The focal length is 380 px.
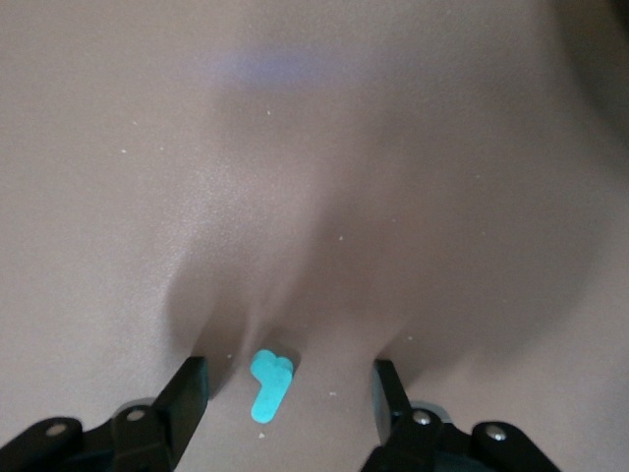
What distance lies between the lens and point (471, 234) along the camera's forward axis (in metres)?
0.14

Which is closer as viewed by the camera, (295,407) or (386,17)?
(386,17)

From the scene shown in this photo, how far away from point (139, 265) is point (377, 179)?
0.312 feet

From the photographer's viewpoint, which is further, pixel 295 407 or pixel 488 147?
pixel 295 407

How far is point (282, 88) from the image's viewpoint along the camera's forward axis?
0.13m

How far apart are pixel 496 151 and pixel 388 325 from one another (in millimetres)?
75

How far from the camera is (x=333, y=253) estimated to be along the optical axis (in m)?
0.14

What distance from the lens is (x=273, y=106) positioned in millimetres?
132

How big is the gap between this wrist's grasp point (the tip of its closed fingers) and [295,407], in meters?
0.01

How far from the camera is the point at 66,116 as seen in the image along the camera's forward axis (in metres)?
0.13

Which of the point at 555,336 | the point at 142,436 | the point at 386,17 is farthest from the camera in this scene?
the point at 555,336

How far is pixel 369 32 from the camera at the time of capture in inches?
4.98

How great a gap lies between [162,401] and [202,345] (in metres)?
0.03

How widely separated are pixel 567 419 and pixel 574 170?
0.10 m

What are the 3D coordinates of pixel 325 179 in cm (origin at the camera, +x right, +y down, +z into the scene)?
(0.3, -2.1, 13.6)

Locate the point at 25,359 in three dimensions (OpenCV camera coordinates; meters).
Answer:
(-0.118, 0.049, 0.152)

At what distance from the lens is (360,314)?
0.15 meters

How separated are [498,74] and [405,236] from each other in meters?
0.06

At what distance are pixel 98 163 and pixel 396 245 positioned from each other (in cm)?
11.2

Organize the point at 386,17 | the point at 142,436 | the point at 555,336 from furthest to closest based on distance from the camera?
the point at 555,336, the point at 386,17, the point at 142,436

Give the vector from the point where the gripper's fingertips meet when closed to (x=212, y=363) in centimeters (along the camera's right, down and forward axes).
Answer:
(-3.1, -1.0, -1.2)

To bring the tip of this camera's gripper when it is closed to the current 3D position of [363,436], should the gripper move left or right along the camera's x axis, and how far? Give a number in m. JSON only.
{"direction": "right", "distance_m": 0.030}

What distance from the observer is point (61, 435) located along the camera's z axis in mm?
102

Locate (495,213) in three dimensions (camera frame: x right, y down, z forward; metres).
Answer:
(0.065, -0.009, 0.138)

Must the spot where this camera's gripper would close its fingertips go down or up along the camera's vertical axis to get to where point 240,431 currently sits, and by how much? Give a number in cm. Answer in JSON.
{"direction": "down", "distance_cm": 2.1}

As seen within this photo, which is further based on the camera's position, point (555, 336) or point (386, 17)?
point (555, 336)

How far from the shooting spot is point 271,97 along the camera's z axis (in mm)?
131
